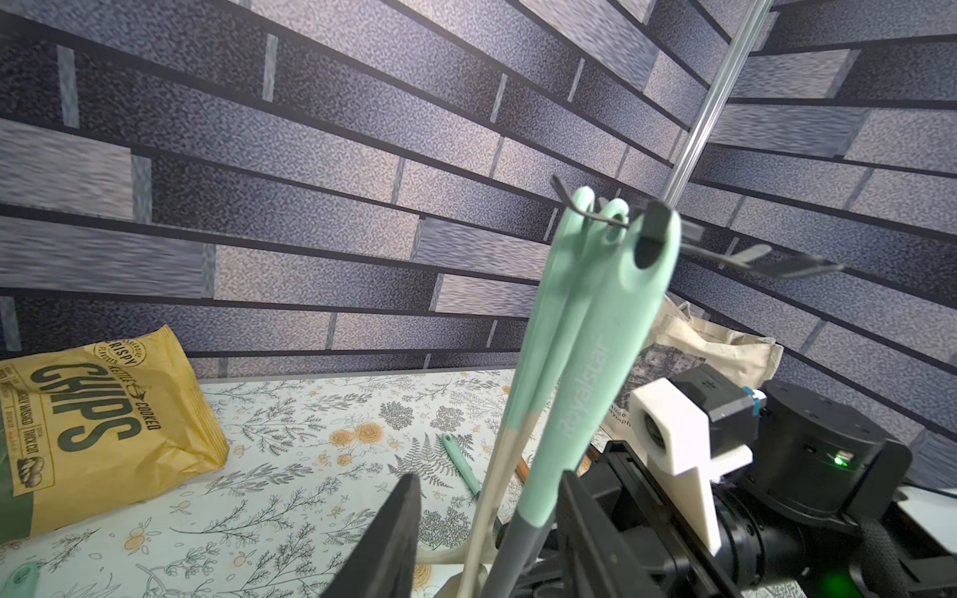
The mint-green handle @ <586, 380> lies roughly 0.047 metres from the fingertips.
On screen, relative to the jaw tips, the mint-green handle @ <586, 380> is higher.
